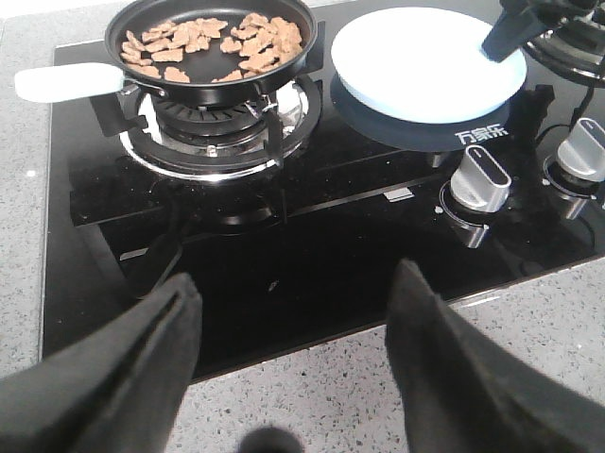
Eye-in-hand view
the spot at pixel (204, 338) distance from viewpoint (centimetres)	28.8
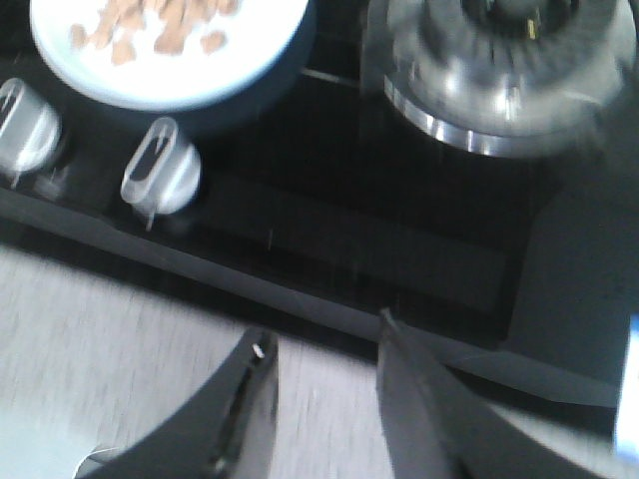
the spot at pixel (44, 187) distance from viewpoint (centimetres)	31.8
